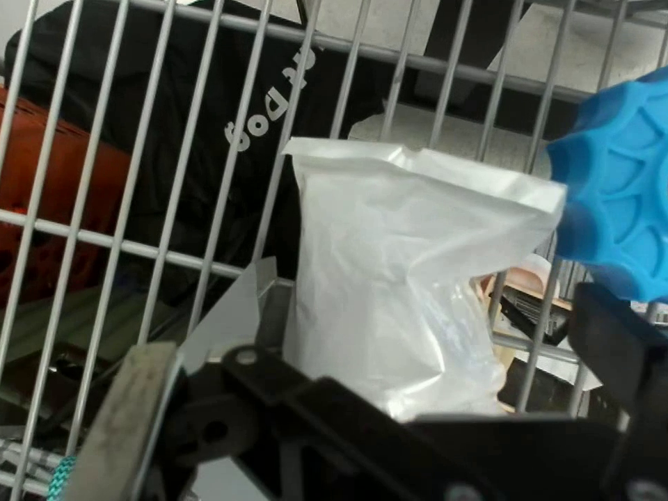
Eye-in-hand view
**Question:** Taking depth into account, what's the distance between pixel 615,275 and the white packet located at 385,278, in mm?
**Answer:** 79

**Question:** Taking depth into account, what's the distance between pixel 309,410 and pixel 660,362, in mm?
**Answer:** 85

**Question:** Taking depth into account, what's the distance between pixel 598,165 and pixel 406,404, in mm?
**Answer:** 105

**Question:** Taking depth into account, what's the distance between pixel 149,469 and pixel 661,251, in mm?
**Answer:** 160

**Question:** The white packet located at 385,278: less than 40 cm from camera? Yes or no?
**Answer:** Yes.

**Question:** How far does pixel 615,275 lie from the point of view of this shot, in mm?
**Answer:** 172

